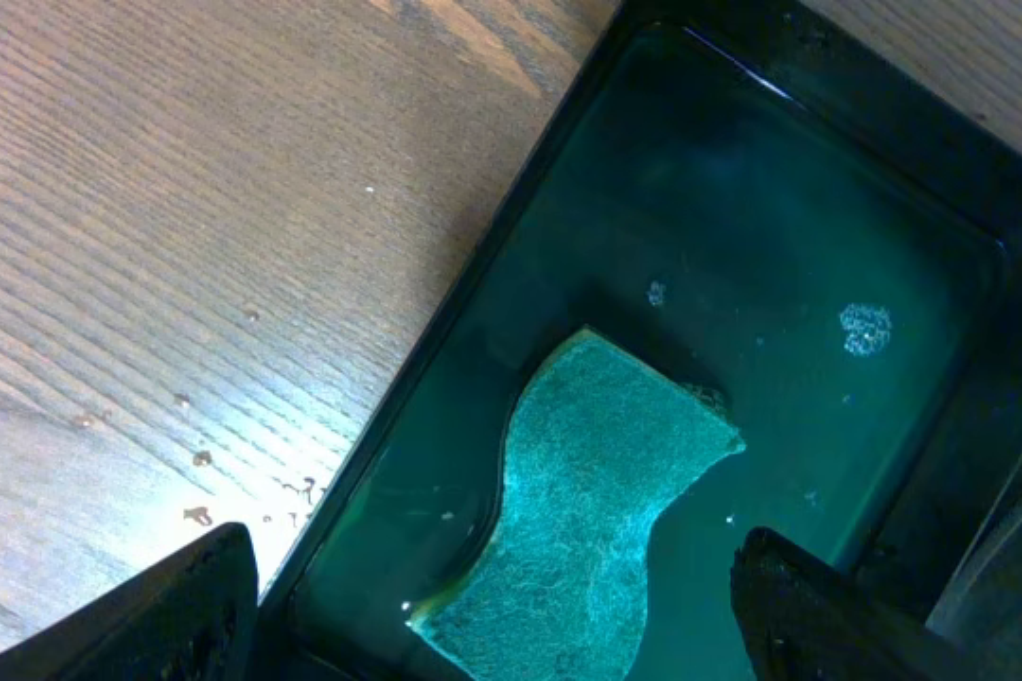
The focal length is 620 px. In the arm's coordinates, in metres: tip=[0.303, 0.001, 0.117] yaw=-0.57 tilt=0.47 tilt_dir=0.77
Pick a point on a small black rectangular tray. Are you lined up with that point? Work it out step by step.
Small black rectangular tray: pixel (453, 360)
Spot straight below the gripper: (454, 434)
Error right in the picture ≈ -0.001 m
Error up in the picture ≈ 0.027 m
Picture right, in the arm's axes = (cos(yaw), sin(yaw)) = (cos(-0.57), sin(-0.57)) = (0.842, -0.540)
Picture up, in the arm's axes = (-sin(yaw), cos(yaw)) = (0.540, 0.842)
Move = error right × picture right + error up × picture up = -0.001 × (0.842, -0.540) + 0.027 × (0.540, 0.842) = (0.014, 0.023) m
New position = tip + move = (0.303, 0.001) + (0.014, 0.023) = (0.317, 0.024) m
Distance to move = √(0.014² + 0.023²) = 0.027 m
Lined up (within 0.02 m)? 0.027 ≥ 0.02, so no
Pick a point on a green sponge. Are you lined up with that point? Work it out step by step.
Green sponge: pixel (587, 502)
Spot straight below the gripper: (454, 434)
Error right in the picture ≈ 0.042 m
Error up in the picture ≈ -0.018 m
Picture right, in the arm's axes = (cos(yaw), sin(yaw)) = (cos(-0.57), sin(-0.57)) = (0.842, -0.540)
Picture up, in the arm's axes = (-sin(yaw), cos(yaw)) = (0.540, 0.842)
Move = error right × picture right + error up × picture up = 0.042 × (0.842, -0.540) + (-0.018) × (0.540, 0.842) = (0.026, -0.038) m
New position = tip + move = (0.303, 0.001) + (0.026, -0.038) = (0.329, -0.037) m
Distance to move = √(0.026² + (-0.038)²) = 0.046 m
Lined up (within 0.02 m)? 0.046 ≥ 0.02, so no
